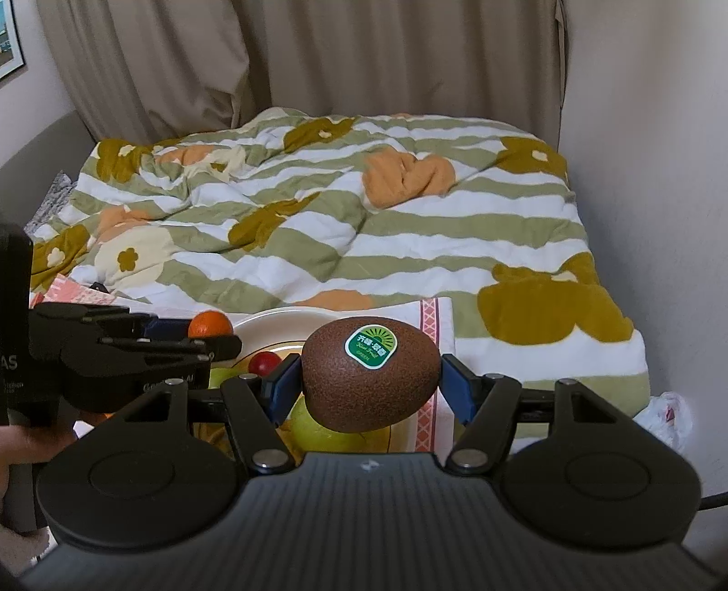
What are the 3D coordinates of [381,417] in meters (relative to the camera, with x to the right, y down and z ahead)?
(0.005, 0.049, 0.115)

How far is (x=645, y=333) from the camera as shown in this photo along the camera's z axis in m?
0.549

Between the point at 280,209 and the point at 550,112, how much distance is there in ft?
3.115

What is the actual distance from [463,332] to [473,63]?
1.049 m

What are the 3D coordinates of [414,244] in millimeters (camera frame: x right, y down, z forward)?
(90, -68, 655)

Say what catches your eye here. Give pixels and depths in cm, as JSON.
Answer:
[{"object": "plate", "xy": [272, 325], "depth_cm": 29.1}, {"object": "brown kiwi", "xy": [371, 379], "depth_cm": 11.4}, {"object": "rumpled quilt", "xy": [345, 204], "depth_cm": 69.3}]

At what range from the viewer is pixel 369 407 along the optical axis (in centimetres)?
11.3

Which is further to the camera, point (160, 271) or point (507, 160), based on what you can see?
point (507, 160)

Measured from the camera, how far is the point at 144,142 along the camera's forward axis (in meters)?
1.252

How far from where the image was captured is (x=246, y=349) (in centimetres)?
28.8

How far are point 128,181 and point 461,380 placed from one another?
1174 mm

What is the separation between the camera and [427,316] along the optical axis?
0.316 meters

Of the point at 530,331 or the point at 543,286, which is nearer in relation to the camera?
the point at 530,331

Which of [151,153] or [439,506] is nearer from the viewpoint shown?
[439,506]

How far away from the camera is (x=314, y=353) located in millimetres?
125

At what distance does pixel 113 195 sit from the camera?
2.878 ft

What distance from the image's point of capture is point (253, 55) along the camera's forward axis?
1018 millimetres

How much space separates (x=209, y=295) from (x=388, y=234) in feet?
1.220
